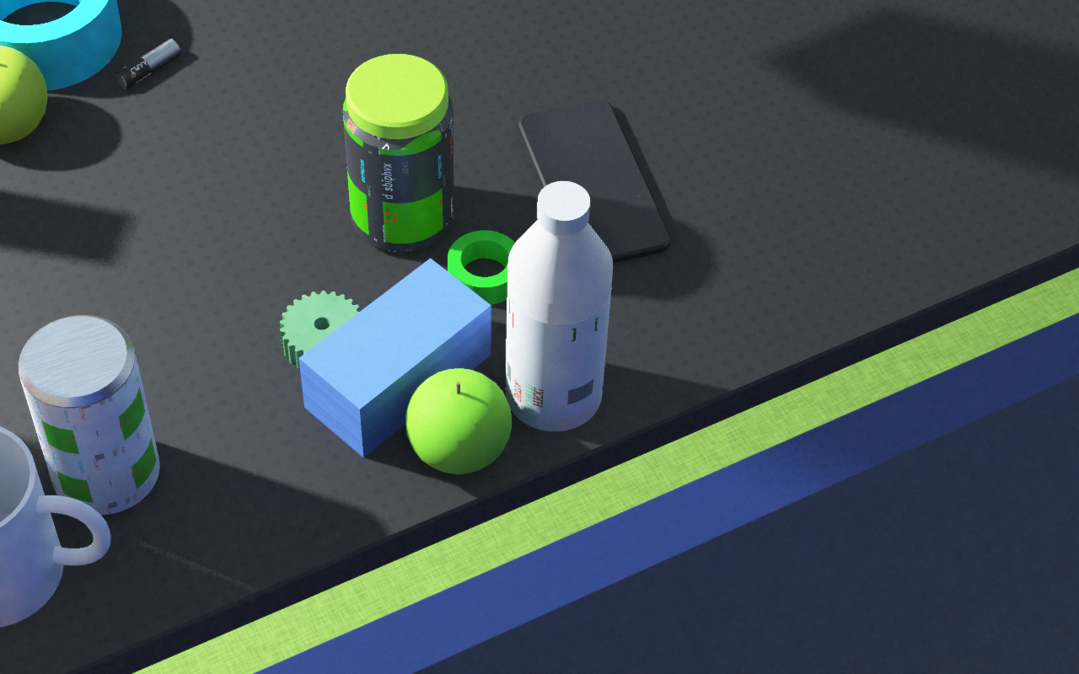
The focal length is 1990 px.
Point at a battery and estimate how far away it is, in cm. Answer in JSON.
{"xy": [147, 63], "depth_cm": 143.3}
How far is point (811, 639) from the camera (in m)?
0.679
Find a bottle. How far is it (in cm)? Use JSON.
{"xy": [557, 313], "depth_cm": 116.6}
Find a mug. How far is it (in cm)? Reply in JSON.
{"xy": [35, 534], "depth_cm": 113.1}
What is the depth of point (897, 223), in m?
1.376
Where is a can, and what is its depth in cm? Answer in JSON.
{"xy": [90, 412], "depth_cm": 112.7}
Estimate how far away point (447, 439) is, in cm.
119.7
